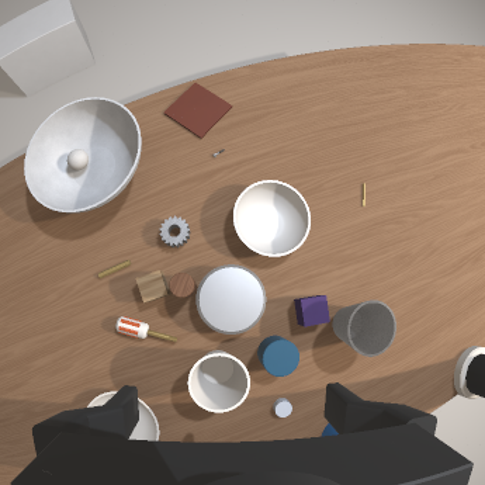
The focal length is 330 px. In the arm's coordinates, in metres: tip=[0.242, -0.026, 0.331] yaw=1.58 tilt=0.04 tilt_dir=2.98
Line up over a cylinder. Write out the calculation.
Cylinder: at (279, 356)
Where the gripper would land: (219, 339)
Gap right in the image ≈ 0.069 m
Gap up in the image ≈ -0.016 m
Image right, in the arm's axes = (cos(yaw), sin(yaw)) = (cos(1.58), sin(1.58)) = (-0.009, 1.000)
Image up, in the arm's axes = (-sin(yaw), cos(yaw)) = (-1.000, -0.009)
Move = gap right × image right + gap up × image up = 0.069 × (-0.009, 1.000) + (-0.016) × (-1.000, -0.009) = (0.015, 0.069) m
Target = tip + move = (0.242, -0.026) + (0.015, 0.069) = (0.257, 0.043) m
Length of the move = √(0.015² + 0.069²) = 0.071 m
Lined up before moving (within 0.02 m)? 0.071 ≥ 0.02, so no
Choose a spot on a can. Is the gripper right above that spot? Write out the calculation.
Can: at (231, 300)
Where the gripper would land: (219, 339)
Gap right in the image ≈ 0.012 m
Gap up in the image ≈ 0.052 m
Image right, in the arm's axes = (cos(yaw), sin(yaw)) = (cos(1.58), sin(1.58)) = (-0.009, 1.000)
Image up, in the arm's axes = (-sin(yaw), cos(yaw)) = (-1.000, -0.009)
Move = gap right × image right + gap up × image up = 0.012 × (-0.009, 1.000) + 0.052 × (-1.000, -0.009) = (-0.052, 0.012) m
Target = tip + move = (0.242, -0.026) + (-0.052, 0.012) = (0.190, -0.014) m
Length of the move = √((-0.052)² + 0.012²) = 0.053 m
Lined up (within 0.02 m)? 0.053 ≥ 0.02, so no
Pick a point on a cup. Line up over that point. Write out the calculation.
Cup: at (218, 381)
Where the gripper would land: (219, 339)
Gap right in the image ≈ -0.002 m
Gap up in the image ≈ -0.056 m
Image right, in the arm's axes = (cos(yaw), sin(yaw)) = (cos(1.58), sin(1.58)) = (-0.009, 1.000)
Image up, in the arm's axes = (-sin(yaw), cos(yaw)) = (-1.000, -0.009)
Move = gap right × image right + gap up × image up = -0.002 × (-0.009, 1.000) + (-0.056) × (-1.000, -0.009) = (0.056, -0.001) m
Target = tip + move = (0.242, -0.026) + (0.056, -0.001) = (0.298, -0.027) m
Length of the move = √(0.056² + (-0.001)²) = 0.056 m
Lined up before moving (within 0.02 m)? 0.056 ≥ 0.02, so no
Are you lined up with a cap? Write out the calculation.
Cap: at (283, 408)
Where the gripper would land: (219, 339)
Gap right in the image ≈ 0.084 m
Gap up in the image ≈ -0.093 m
Image right, in the arm's axes = (cos(yaw), sin(yaw)) = (cos(1.58), sin(1.58)) = (-0.009, 1.000)
Image up, in the arm's axes = (-sin(yaw), cos(yaw)) = (-1.000, -0.009)
Move = gap right × image right + gap up × image up = 0.084 × (-0.009, 1.000) + (-0.093) × (-1.000, -0.009) = (0.092, 0.085) m
Target = tip + move = (0.242, -0.026) + (0.092, 0.085) = (0.334, 0.059) m
Length of the move = √(0.092² + 0.085²) = 0.125 m
Lined up (within 0.02 m)? 0.125 ≥ 0.02, so no
